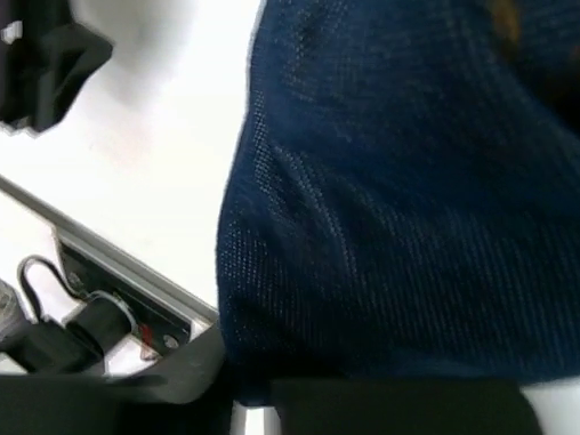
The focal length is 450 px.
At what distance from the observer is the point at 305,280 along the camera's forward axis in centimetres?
9.7

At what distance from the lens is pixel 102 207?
1.416 ft

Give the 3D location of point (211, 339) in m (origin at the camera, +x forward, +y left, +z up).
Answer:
(0.095, 0.017, -0.026)

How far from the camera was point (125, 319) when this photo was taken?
490 mm

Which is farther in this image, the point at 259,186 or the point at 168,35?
the point at 168,35

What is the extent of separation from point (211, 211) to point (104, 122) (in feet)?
0.372

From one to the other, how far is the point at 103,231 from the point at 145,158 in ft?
0.463

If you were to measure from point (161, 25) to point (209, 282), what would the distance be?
8.63 inches

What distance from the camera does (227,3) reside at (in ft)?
0.818

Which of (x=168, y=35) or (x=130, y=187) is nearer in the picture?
(x=168, y=35)

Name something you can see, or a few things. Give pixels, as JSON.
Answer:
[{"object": "blue cloth", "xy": [426, 192]}]

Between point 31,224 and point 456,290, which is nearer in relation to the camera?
point 456,290

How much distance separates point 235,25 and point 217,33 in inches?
0.55

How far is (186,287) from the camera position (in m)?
0.433

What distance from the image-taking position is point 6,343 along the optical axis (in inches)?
15.60

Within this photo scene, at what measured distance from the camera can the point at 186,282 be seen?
0.428 meters

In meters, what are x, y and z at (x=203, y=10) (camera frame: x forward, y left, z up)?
(0.259, 0.049, 0.117)

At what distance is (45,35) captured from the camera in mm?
202
